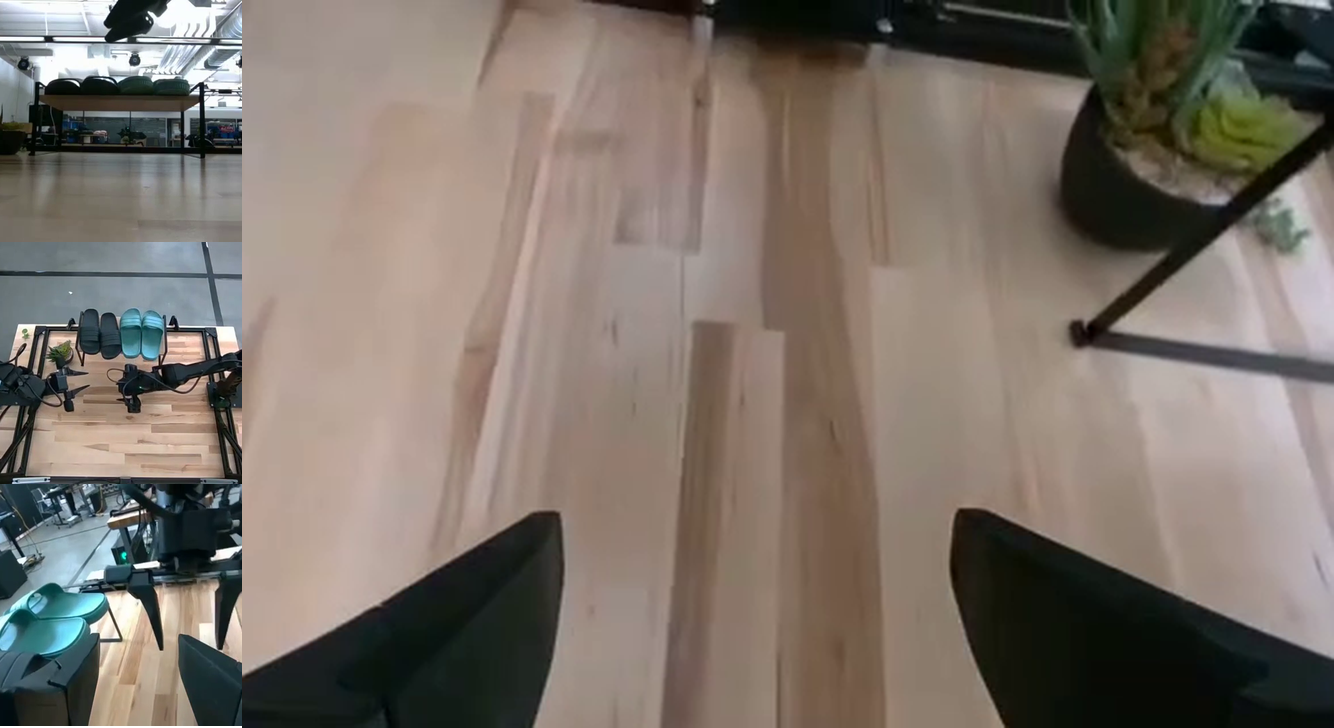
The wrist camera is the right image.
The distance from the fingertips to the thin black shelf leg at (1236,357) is 38.8 cm.
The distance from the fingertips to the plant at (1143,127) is 36.2 cm.
